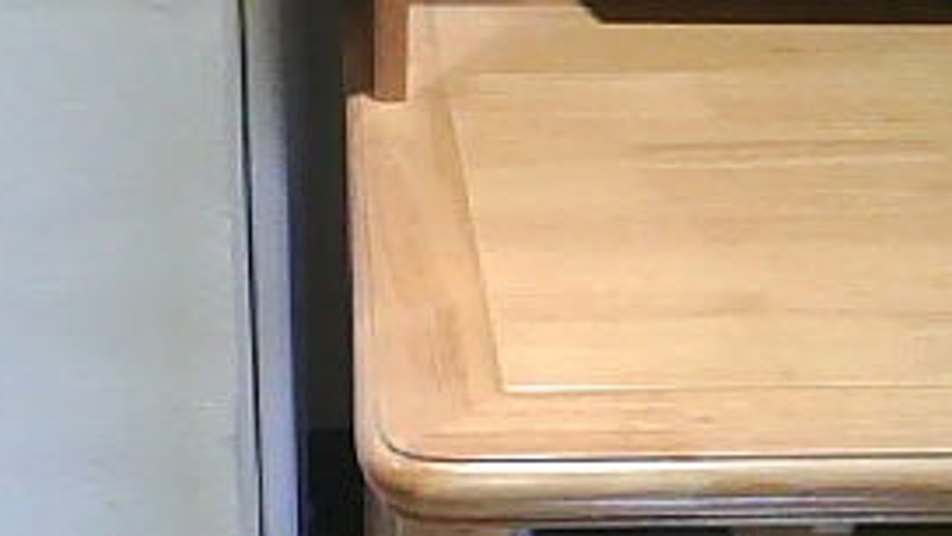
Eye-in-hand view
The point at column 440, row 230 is 0.0 centimetres above the work surface.
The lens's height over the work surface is 29.1 centimetres.
